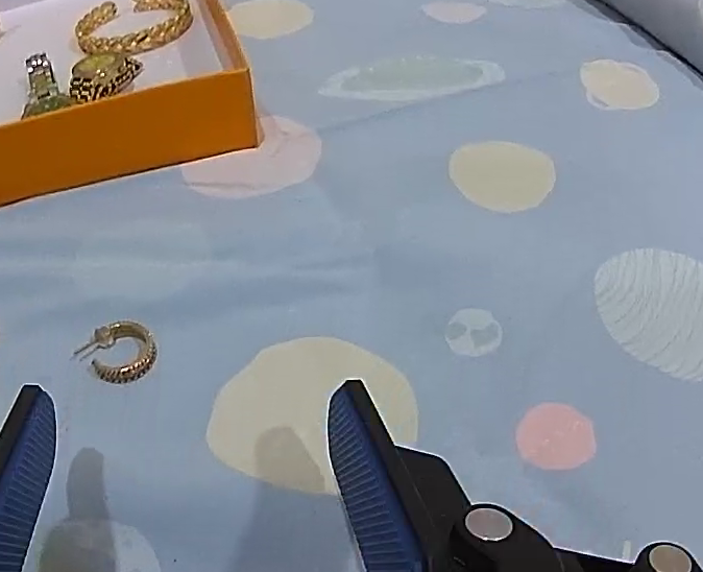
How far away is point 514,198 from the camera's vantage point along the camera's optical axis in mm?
200

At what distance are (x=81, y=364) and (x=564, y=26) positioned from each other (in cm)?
25.8

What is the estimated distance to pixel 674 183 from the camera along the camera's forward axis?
20.4 centimetres

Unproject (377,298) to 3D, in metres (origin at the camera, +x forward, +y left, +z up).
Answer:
(0.174, -0.007, -0.003)

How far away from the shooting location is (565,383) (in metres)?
0.155

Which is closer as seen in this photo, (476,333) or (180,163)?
(476,333)

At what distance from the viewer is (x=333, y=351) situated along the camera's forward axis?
16.3cm

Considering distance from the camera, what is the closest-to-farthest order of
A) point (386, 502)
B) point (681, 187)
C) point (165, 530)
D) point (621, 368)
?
point (386, 502) < point (165, 530) < point (621, 368) < point (681, 187)

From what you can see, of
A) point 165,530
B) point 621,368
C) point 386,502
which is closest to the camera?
point 386,502

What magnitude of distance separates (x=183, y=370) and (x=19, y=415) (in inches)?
2.49

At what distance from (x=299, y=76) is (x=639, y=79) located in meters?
0.147

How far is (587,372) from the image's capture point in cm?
15.7

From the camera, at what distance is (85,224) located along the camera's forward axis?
0.635 ft

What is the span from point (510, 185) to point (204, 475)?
129mm

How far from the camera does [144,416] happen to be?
0.488ft

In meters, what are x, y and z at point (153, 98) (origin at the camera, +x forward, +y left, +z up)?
(0.194, 0.062, 0.060)

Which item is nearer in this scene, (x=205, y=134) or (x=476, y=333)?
(x=476, y=333)

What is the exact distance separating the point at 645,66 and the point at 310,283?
191mm

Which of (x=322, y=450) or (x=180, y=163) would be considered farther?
(x=180, y=163)

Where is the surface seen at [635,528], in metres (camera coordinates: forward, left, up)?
(0.130, -0.067, -0.054)

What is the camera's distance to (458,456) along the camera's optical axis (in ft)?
0.470

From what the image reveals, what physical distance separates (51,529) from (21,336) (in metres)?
0.061

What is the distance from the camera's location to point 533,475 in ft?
0.458
